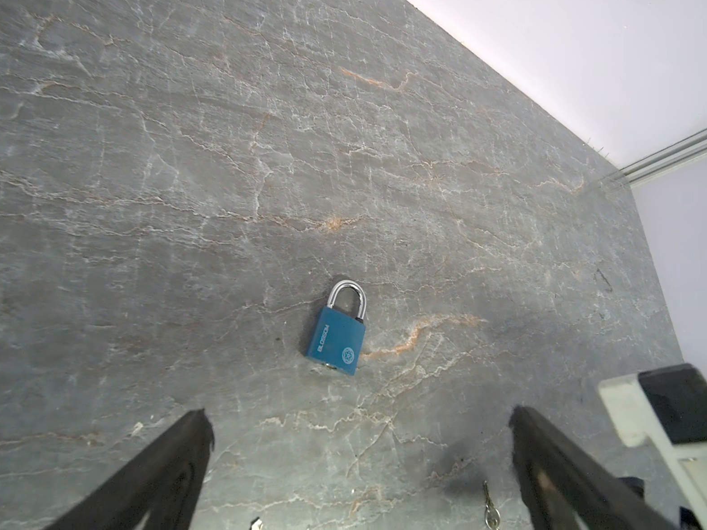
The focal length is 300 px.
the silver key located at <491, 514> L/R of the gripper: Right.
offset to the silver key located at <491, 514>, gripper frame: 11.3 cm to the right; 19.8 cm down; 7.0 cm forward.
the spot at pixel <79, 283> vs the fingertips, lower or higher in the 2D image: Higher.
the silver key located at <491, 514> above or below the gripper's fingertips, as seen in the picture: Below.
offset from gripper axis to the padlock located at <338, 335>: 0.9 cm to the left; 5.4 cm down.
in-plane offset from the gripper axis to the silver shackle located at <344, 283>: 0.5 cm to the left; 3.6 cm down.
